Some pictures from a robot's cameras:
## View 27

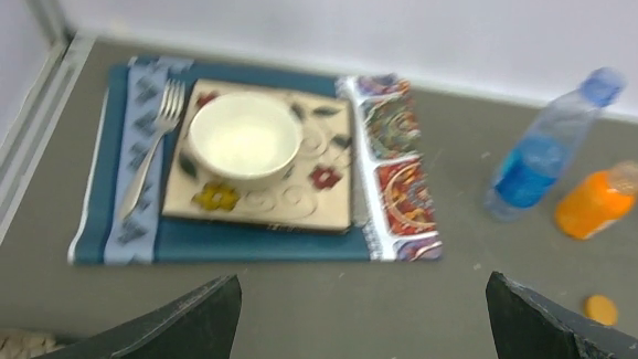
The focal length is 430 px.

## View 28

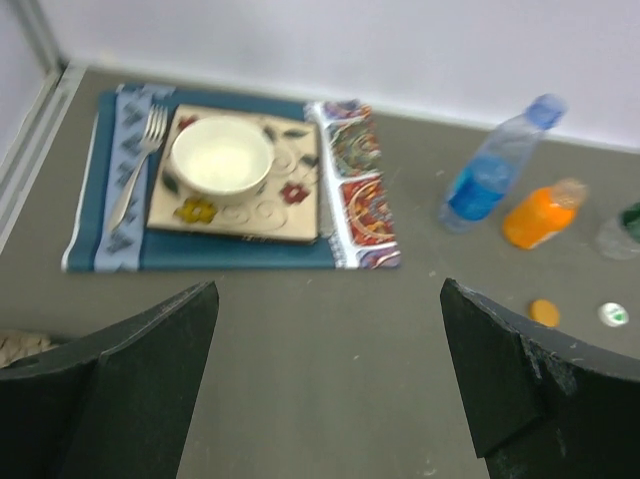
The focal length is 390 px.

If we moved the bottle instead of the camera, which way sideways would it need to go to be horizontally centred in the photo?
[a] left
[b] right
[a]

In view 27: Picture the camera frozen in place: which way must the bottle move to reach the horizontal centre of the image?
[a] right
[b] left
[b]

